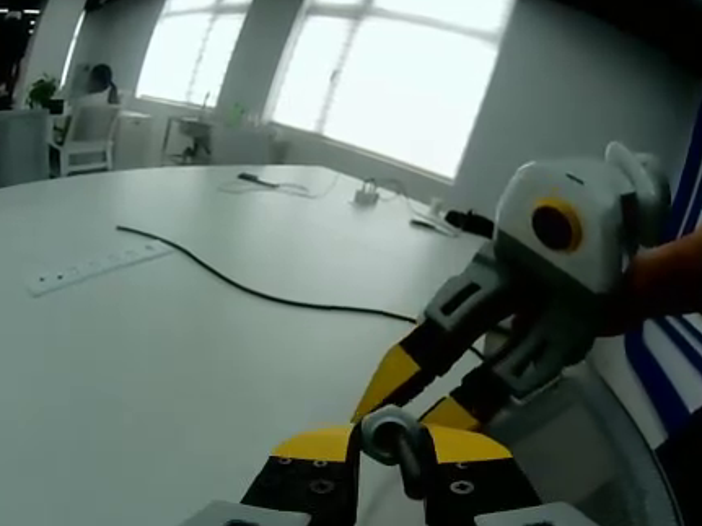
<question>How far off is the gland located at <391, 437> from whoever took this picture? Tell me briefly.</question>
<answer>Depth: 11.5 cm.</answer>
<question>How far off is the spot at pixel <447, 442> from whoever took this picture? Tell me briefly.</question>
<answer>Depth: 9.3 cm.</answer>
<question>How far off is the spot at pixel <364, 105> from whoever took this picture? Tell me briefly.</question>
<answer>Depth: 272.7 cm.</answer>
<question>How far off is the spot at pixel <606, 103> from whoever took this picture? Tell me briefly.</question>
<answer>Depth: 180.7 cm.</answer>
<question>How far off is the spot at pixel <179, 85> from whoever took this picture? Tell me briefly.</question>
<answer>Depth: 353.8 cm.</answer>
<question>How far off is the spot at pixel <114, 271> from whoever took this picture? Tell me briefly.</question>
<answer>Depth: 47.2 cm.</answer>
<question>From where this photo was taken, how far away is the spot at pixel <293, 103>? Tell me briefly.</question>
<answer>Maybe 301.3 cm.</answer>
